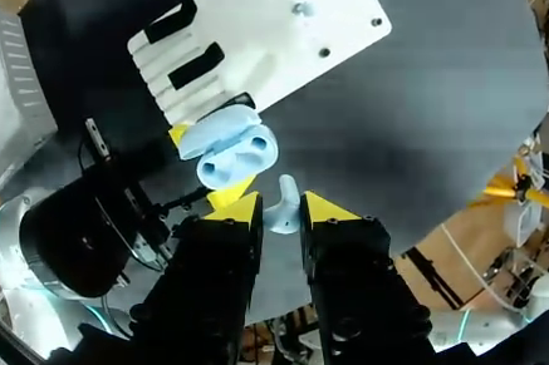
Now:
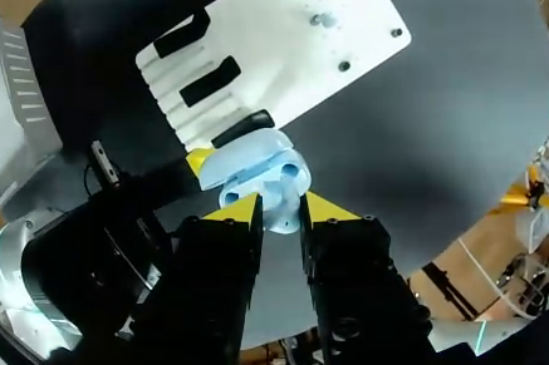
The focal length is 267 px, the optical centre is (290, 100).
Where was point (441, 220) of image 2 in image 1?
[421, 206]
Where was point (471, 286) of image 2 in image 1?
[456, 276]
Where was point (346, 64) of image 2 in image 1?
[326, 51]
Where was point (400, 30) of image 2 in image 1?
[380, 20]
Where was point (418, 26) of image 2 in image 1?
[400, 17]
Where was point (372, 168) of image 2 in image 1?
[351, 152]
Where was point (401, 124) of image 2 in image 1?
[380, 110]
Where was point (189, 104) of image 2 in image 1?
[176, 87]
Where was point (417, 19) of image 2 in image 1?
[399, 9]
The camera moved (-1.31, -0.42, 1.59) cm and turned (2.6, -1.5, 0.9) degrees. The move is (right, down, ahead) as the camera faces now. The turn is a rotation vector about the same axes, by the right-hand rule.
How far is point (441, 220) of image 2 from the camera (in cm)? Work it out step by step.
Match in image 1: (421, 206)
Lens distortion: too large to triangulate
Depth by eye ≈ 33.1 cm
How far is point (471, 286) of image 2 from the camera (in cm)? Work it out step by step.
Match in image 1: (456, 276)
Lens distortion: too large to triangulate
Depth by eye ≈ 120.3 cm
